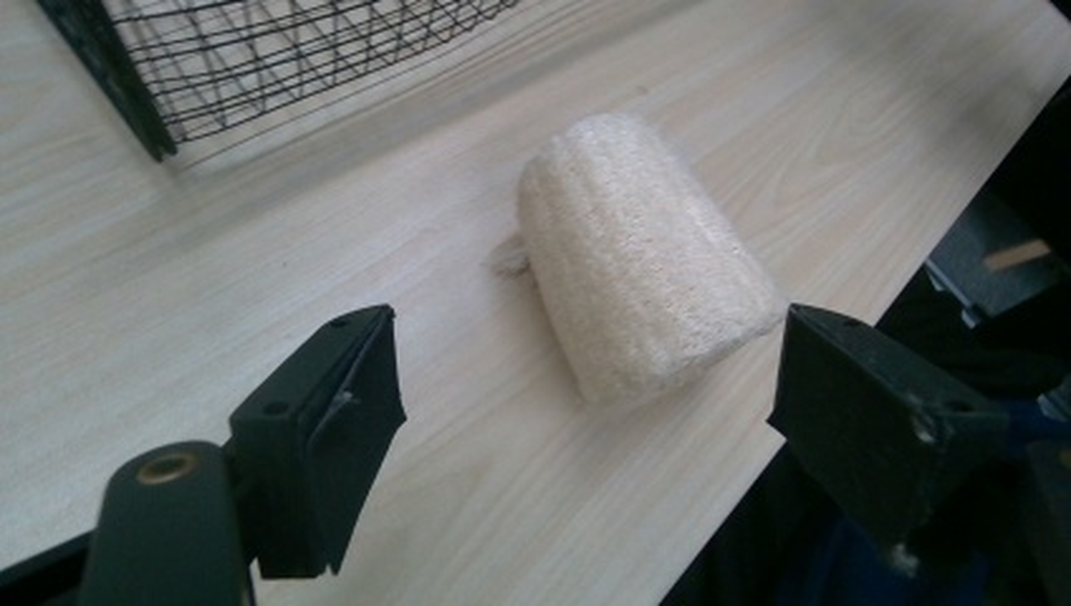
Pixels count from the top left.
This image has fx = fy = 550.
teleop here, will the loofah sponge fit between the pads at 4 centimeters open? No
For this image, determine the depth of the loofah sponge. [centimetres] About 14.3 centimeters.
